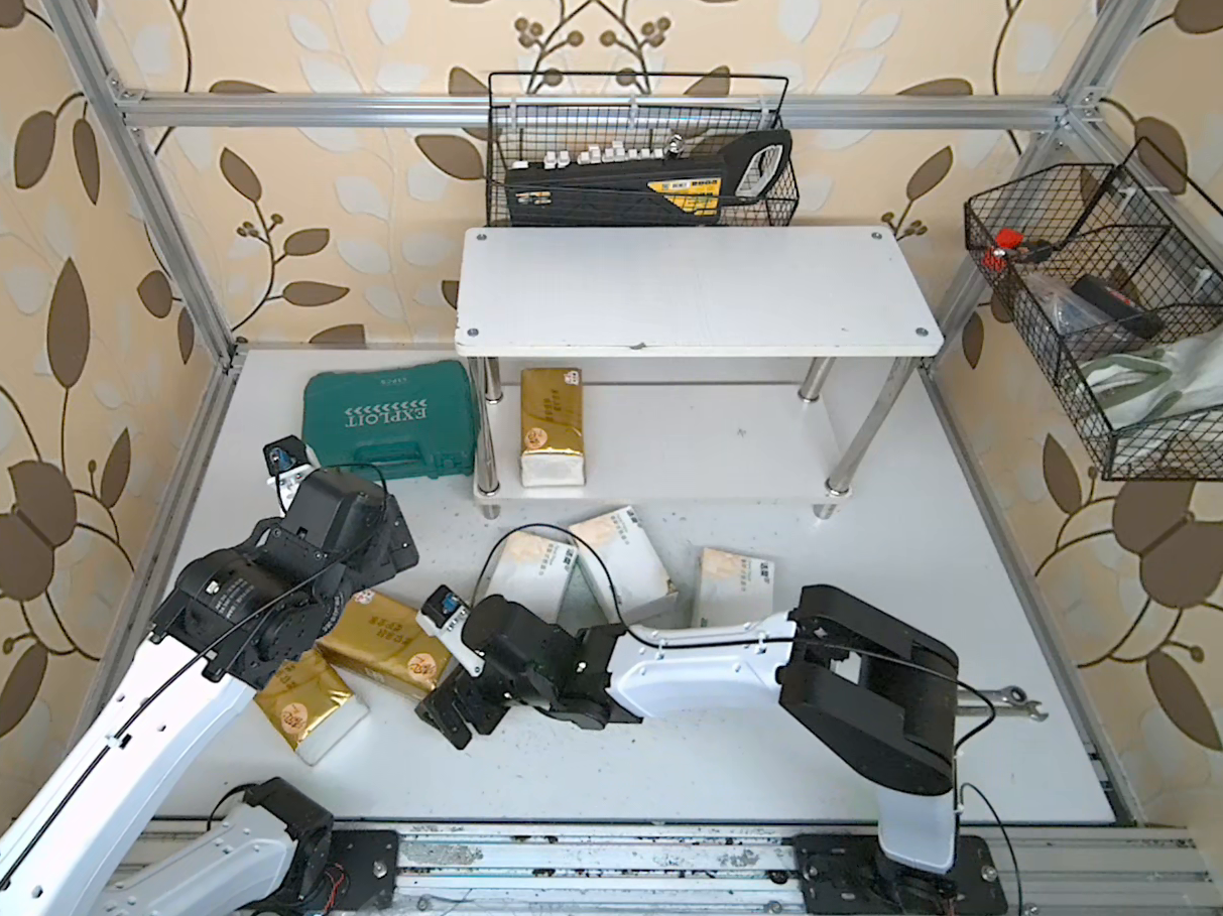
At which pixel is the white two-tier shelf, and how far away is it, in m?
(713, 366), 1.233 m
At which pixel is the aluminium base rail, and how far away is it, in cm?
(486, 868), 76.8 cm
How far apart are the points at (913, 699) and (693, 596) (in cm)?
45.2
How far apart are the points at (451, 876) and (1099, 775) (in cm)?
72.0
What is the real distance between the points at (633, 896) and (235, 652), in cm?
53.1
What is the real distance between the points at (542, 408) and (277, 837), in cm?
55.4
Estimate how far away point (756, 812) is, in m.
0.79
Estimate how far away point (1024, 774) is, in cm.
82.1
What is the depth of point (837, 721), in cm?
46.8
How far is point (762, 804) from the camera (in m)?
0.80
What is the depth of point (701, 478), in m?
0.99
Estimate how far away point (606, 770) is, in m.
0.82
